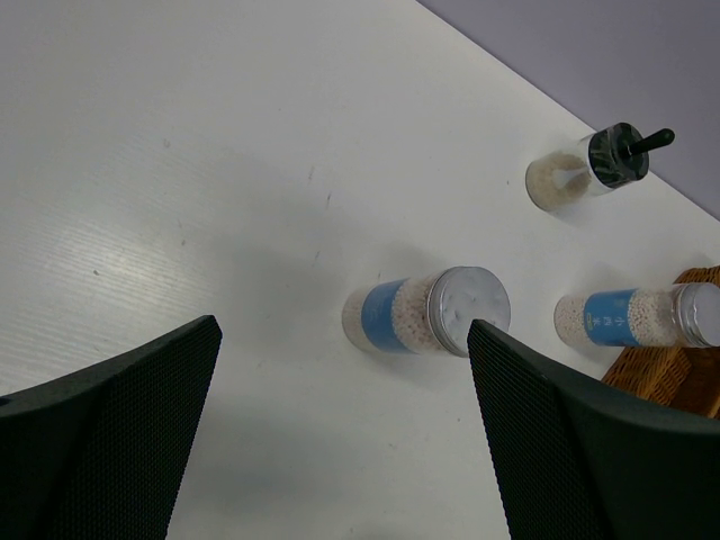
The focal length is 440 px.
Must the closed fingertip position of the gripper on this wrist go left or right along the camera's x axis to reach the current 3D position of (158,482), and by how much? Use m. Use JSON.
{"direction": "left", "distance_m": 0.043}

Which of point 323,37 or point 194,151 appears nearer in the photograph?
point 194,151

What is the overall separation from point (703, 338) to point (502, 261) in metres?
0.19

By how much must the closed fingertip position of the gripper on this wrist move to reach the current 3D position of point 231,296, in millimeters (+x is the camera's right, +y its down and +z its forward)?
(-96, 1, 204)

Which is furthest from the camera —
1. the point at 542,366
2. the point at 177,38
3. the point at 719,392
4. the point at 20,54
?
the point at 719,392

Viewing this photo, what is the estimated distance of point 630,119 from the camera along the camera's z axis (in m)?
0.57

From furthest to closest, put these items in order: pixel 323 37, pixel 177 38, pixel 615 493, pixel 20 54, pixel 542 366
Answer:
pixel 323 37, pixel 177 38, pixel 20 54, pixel 542 366, pixel 615 493

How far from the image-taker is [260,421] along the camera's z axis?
35.0 cm

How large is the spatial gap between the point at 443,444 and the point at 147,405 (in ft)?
1.21

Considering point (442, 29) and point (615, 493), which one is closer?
point (615, 493)

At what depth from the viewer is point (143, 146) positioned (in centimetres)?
34.0

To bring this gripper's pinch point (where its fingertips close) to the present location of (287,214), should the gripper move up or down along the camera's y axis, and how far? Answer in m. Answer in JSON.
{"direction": "up", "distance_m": 0.068}

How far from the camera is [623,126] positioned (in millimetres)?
425

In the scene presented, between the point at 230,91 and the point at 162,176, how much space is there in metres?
0.10

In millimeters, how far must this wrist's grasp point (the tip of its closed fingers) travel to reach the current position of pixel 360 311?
214

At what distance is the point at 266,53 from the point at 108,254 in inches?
8.70

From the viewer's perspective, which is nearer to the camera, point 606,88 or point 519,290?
point 519,290

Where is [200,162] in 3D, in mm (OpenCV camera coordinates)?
(-128, -90, 356)

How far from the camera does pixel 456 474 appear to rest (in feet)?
1.38

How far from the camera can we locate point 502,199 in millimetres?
487

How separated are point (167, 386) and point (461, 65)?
0.49m

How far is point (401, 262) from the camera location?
0.42 meters

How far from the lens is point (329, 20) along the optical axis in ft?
1.39

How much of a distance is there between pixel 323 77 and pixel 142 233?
0.22 meters

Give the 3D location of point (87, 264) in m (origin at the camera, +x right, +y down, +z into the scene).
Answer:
(-0.195, -0.006, 0.315)

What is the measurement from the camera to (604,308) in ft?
1.46

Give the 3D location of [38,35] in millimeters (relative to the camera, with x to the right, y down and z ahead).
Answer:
(-235, -174, 320)
